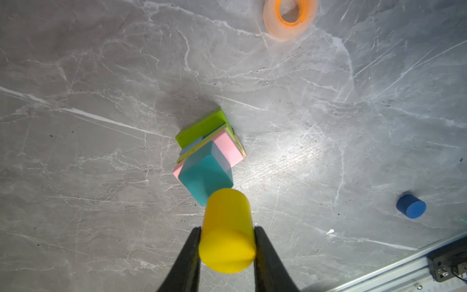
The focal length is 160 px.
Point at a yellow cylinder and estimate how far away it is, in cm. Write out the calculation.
Position in the image: (227, 244)
Endpoints: (201, 230), (253, 230)
Apparent size = 253 - 201 = 52 px
Physical size ≈ 2.7 cm
Depth = focal length * physical size / apparent size = 160 * 2.7 / 52 = 8.3 cm
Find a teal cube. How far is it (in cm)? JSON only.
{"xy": [205, 175], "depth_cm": 11.5}
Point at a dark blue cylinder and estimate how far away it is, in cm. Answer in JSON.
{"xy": [412, 207], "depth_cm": 24.6}
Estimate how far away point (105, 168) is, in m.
0.23
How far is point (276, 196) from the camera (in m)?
0.25
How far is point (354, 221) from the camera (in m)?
0.27
